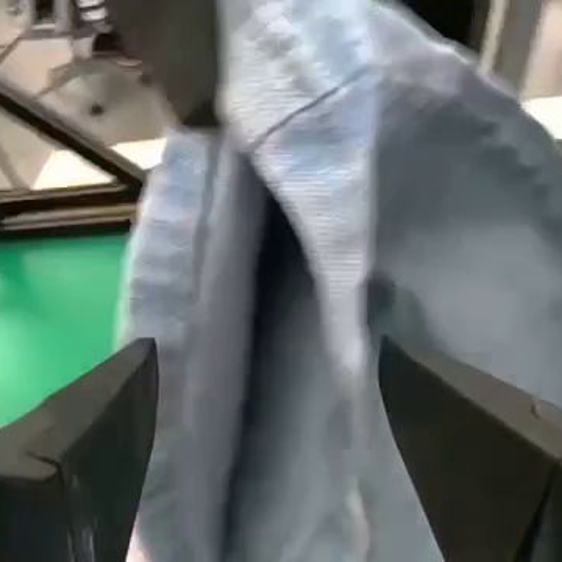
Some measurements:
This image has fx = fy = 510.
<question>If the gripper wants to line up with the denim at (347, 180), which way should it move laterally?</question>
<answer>Right.</answer>
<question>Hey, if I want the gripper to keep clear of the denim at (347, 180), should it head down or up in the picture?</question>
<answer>Down.</answer>
